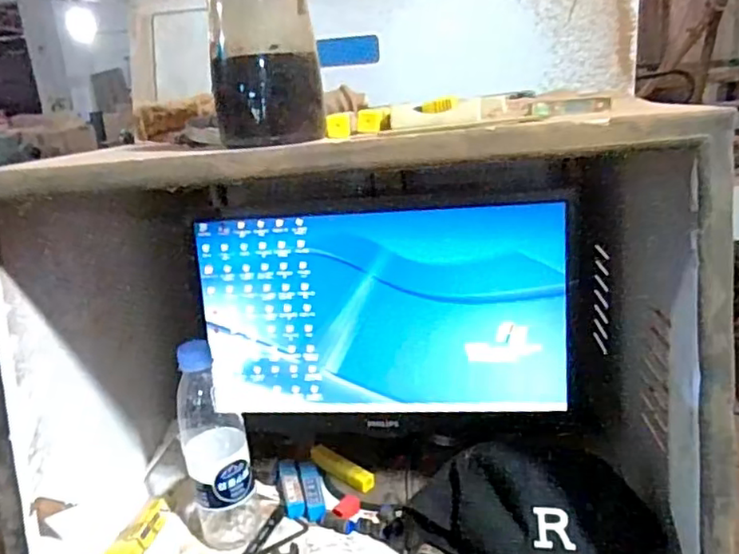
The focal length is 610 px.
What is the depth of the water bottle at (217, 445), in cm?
63.1
